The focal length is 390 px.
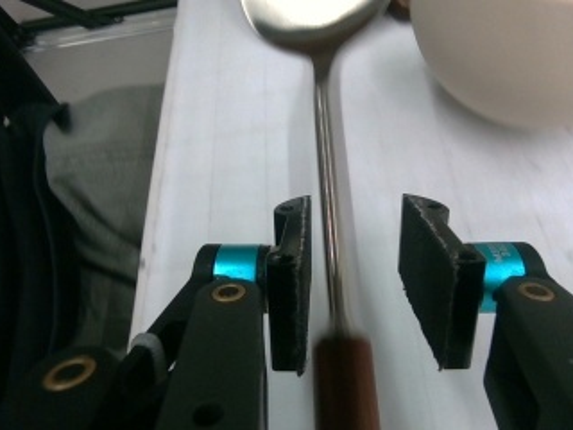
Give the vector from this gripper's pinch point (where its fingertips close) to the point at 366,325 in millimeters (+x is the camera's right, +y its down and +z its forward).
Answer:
(7, 29, 10)

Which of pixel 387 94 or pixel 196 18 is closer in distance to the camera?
pixel 387 94

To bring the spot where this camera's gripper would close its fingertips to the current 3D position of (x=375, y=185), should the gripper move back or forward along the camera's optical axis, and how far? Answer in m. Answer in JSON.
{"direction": "forward", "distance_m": 0.037}

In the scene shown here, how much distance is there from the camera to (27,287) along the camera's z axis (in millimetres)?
204

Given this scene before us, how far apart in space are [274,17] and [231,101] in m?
0.053

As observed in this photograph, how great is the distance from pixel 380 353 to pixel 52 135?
0.237 meters

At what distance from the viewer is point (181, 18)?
223mm

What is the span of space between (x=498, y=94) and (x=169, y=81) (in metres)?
0.154

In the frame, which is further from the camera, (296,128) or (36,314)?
(36,314)

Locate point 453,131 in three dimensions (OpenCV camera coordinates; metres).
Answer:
(0.067, -0.034, 0.151)

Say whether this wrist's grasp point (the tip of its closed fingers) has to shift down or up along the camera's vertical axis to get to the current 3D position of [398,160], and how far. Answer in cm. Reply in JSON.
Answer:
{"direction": "up", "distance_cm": 2.8}

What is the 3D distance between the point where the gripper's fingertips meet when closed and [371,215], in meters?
0.035

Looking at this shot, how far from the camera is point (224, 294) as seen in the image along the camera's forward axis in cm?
7.0

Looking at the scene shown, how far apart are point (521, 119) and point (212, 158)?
0.398 ft

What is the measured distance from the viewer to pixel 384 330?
0.409 feet

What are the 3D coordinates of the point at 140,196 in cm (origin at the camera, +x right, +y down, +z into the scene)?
(-8.8, -1.1, 24.3)

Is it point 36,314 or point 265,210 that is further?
point 36,314

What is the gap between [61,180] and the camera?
0.238 meters

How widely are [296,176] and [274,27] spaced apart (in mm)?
90

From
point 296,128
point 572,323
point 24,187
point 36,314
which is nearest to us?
point 572,323

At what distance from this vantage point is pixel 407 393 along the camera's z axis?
11.5 centimetres

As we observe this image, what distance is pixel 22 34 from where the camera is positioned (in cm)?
137.5

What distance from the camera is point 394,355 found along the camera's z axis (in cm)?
12.0

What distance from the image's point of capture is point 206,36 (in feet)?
0.691

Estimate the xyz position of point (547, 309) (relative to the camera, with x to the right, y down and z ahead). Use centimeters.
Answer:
(4.2, 1.5, 5.9)

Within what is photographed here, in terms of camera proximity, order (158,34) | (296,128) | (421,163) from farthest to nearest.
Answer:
1. (158,34)
2. (296,128)
3. (421,163)

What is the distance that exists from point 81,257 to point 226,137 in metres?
0.129
